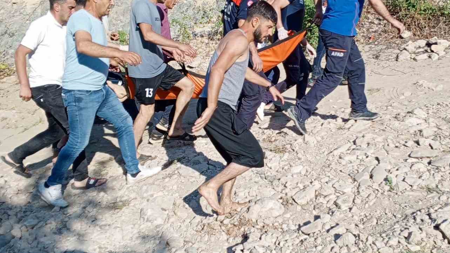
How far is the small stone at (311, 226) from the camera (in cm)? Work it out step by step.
Edge pixels: (301, 232), (322, 223)
Physical size ≈ 17.5 cm
Apparent size = √((322 − 301)² + (232 − 223)²) = 23 px
Focal length ≈ 520 px
Distance = focal length × physical size / apparent size = 520 × 17.5 / 23 = 395.7 cm
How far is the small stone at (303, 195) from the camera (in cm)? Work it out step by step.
Edge pixels: (294, 202), (315, 188)
Physical size ≈ 21.0 cm
Apparent size = √((315 − 294)² + (202 − 188)²) = 25 px
Distance = focal length × physical size / apparent size = 520 × 21.0 / 25 = 436.8 cm
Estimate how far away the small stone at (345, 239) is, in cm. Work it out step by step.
Edge pixels: (336, 241), (355, 240)
Physical size ≈ 13.9 cm
Apparent size = √((355 − 336)² + (241 − 240)²) = 19 px
Distance = focal length × physical size / apparent size = 520 × 13.9 / 19 = 380.4 cm
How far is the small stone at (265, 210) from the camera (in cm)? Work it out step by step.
Edge pixels: (246, 212), (283, 207)
Physical size ≈ 30.3 cm
Apparent size = √((283 − 246)² + (212 − 207)²) = 37 px
Distance = focal length × physical size / apparent size = 520 × 30.3 / 37 = 425.8 cm
